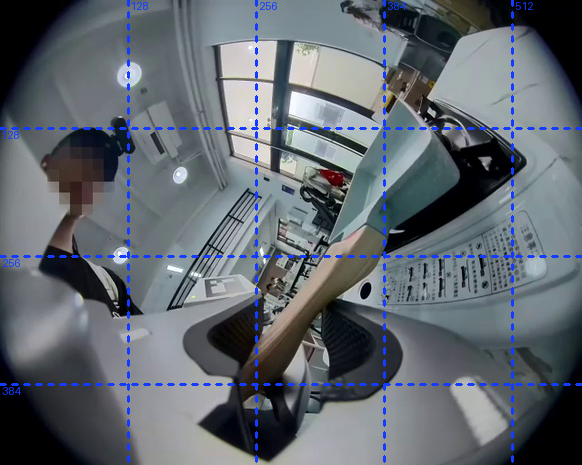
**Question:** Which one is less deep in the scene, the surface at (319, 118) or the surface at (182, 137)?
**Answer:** The surface at (319, 118).

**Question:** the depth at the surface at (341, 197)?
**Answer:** 11.4ft.

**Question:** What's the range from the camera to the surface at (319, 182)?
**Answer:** 10.6ft.

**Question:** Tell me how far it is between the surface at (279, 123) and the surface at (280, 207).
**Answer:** 10.1ft.

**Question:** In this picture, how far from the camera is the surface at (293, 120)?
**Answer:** 8.7ft.

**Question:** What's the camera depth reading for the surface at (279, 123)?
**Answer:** 9.1ft.

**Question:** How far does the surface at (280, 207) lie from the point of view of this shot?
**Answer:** 17.6ft.

